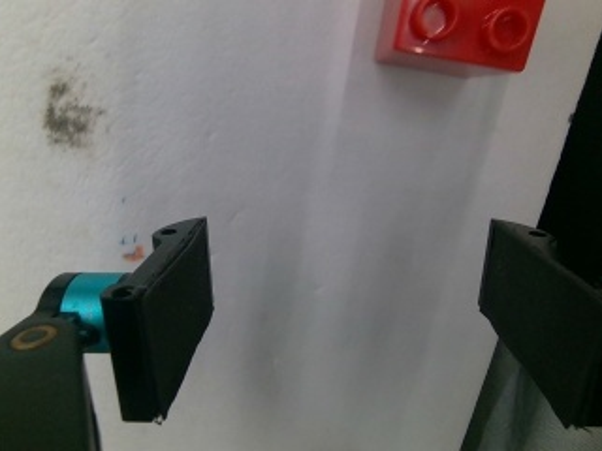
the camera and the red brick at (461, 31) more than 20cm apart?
no

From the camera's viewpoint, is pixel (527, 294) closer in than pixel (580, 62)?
yes

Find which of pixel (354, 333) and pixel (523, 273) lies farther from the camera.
pixel (354, 333)

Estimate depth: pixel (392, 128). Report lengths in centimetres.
13.8cm

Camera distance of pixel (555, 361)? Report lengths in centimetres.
7.5cm

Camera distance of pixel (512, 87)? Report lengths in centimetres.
13.1cm

